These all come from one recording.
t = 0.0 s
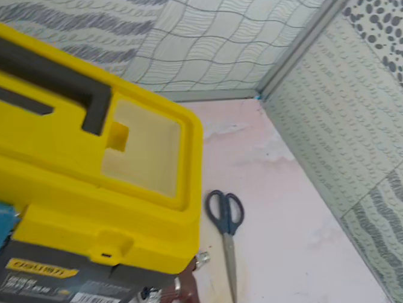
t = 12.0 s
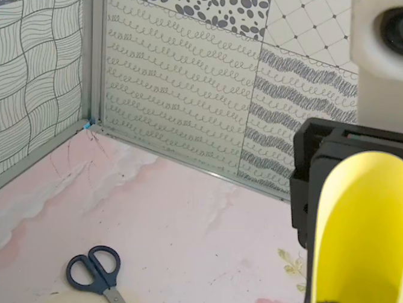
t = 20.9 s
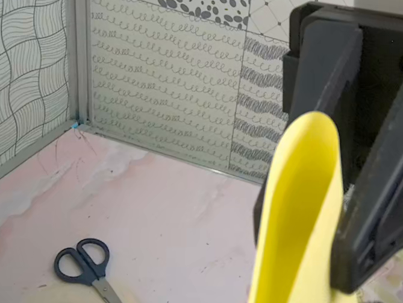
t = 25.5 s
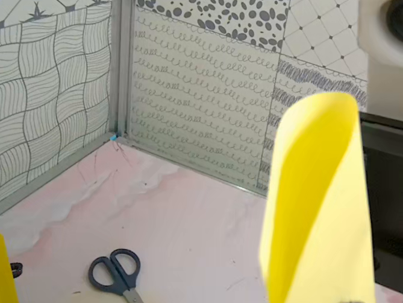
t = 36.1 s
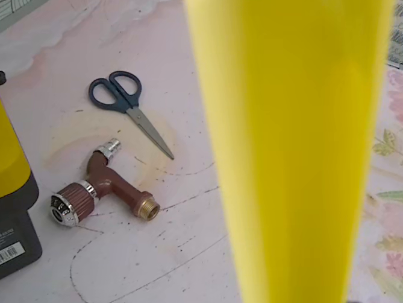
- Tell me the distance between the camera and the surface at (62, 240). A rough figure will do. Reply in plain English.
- The surface at (62, 240) sits 50 centimeters from the camera.
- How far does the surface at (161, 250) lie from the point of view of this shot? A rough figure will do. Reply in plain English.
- The photo places the surface at (161, 250) at a depth of 49 centimeters.
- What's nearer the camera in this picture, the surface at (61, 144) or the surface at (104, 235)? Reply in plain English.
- Comparing the surface at (61, 144) and the surface at (104, 235), the smaller distance from the camera belongs to the surface at (104, 235).
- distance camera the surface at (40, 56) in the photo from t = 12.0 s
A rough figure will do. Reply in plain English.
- The surface at (40, 56) in the photo from t = 12.0 s appears at a camera distance of 81 centimeters.
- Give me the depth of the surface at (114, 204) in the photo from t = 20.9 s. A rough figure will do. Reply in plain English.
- The photo places the surface at (114, 204) in the photo from t = 20.9 s at a depth of 76 centimeters.
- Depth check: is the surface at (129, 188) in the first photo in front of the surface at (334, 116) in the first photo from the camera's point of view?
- yes
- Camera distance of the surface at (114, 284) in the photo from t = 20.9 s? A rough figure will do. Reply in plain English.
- The camera sees the surface at (114, 284) in the photo from t = 20.9 s at a depth of 64 centimeters.
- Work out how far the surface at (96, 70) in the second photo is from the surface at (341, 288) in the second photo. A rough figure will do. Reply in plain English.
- A string stretched from the surface at (96, 70) in the second photo to the surface at (341, 288) in the second photo would measure 89 centimeters.
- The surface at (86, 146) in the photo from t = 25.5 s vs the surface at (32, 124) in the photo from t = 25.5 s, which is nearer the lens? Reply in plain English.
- The surface at (86, 146) in the photo from t = 25.5 s and the surface at (32, 124) in the photo from t = 25.5 s differ in depth, and the closer of them is the surface at (32, 124) in the photo from t = 25.5 s.
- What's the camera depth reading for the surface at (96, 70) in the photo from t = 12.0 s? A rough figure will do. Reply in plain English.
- Seen from the camera, the surface at (96, 70) in the photo from t = 12.0 s lies at a depth of 94 centimeters.
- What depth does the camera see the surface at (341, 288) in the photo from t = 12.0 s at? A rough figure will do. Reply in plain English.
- By my estimate, the surface at (341, 288) in the photo from t = 12.0 s is 10 centimeters from the camera.
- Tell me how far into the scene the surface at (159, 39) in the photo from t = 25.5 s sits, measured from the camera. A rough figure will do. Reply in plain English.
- The camera sees the surface at (159, 39) in the photo from t = 25.5 s at a depth of 89 centimeters.
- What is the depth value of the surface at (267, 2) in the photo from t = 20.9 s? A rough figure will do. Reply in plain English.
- The surface at (267, 2) in the photo from t = 20.9 s appears at a camera distance of 72 centimeters.
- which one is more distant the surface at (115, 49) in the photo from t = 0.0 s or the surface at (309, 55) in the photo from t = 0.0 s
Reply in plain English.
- In terms of distance to the camera, between the surface at (115, 49) in the photo from t = 0.0 s and the surface at (309, 55) in the photo from t = 0.0 s the larger belongs to the surface at (309, 55) in the photo from t = 0.0 s.
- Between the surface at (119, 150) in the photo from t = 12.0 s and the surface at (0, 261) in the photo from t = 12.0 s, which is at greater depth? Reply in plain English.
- For the surface at (119, 150) in the photo from t = 12.0 s versus the surface at (0, 261) in the photo from t = 12.0 s, the deeper object is the surface at (119, 150) in the photo from t = 12.0 s.
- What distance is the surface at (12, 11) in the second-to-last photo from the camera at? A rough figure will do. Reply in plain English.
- The camera sees the surface at (12, 11) in the second-to-last photo at a depth of 69 centimeters.
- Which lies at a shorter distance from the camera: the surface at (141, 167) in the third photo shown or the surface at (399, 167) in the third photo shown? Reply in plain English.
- Looking at the surface at (141, 167) in the third photo shown and the surface at (399, 167) in the third photo shown, what sits nearer the lens is the surface at (399, 167) in the third photo shown.
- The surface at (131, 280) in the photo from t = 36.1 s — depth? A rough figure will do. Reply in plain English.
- Along the camera's viewing axis, the surface at (131, 280) in the photo from t = 36.1 s is 47 centimeters out.
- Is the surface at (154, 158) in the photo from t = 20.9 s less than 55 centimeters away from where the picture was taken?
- no
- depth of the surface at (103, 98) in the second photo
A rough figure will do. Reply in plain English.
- The surface at (103, 98) in the second photo is at a depth of 99 centimeters.
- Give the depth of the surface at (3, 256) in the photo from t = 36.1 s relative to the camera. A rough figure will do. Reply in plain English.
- The depth of the surface at (3, 256) in the photo from t = 36.1 s is 45 centimeters.
